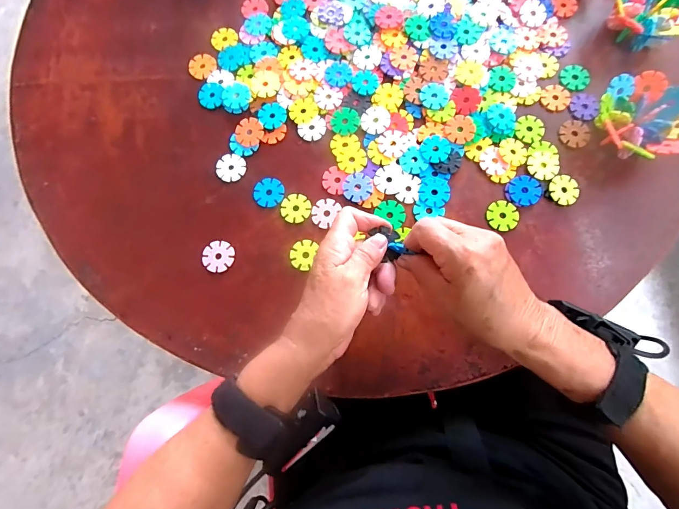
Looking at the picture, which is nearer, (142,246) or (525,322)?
(525,322)

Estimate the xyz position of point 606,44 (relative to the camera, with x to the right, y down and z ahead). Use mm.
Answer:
(314, -246, 386)

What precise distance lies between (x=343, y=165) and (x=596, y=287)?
0.280 metres

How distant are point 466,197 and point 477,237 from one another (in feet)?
0.438

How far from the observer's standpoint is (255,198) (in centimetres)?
37.9

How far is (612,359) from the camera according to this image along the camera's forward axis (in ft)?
0.761

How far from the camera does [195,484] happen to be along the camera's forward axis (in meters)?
0.244

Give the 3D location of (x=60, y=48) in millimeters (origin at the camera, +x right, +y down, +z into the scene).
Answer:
(-330, -246, 438)

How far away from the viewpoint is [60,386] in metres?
0.890

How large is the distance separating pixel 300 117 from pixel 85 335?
83.7cm

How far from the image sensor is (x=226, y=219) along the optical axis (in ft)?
1.248

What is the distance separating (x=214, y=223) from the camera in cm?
37.9

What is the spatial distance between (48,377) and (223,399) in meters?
0.894

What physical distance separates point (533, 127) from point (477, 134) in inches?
2.54

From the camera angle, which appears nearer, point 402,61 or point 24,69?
point 402,61

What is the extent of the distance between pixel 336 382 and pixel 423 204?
0.196 metres

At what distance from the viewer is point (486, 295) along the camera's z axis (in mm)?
232

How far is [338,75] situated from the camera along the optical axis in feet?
1.295

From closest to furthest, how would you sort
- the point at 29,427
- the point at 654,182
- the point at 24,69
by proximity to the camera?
the point at 654,182, the point at 24,69, the point at 29,427

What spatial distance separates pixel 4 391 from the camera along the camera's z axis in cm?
90.7

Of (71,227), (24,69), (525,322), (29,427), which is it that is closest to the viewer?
(525,322)

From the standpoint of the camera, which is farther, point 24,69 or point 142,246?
point 24,69

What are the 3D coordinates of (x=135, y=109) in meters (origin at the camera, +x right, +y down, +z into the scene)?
(-0.230, -0.166, 0.414)
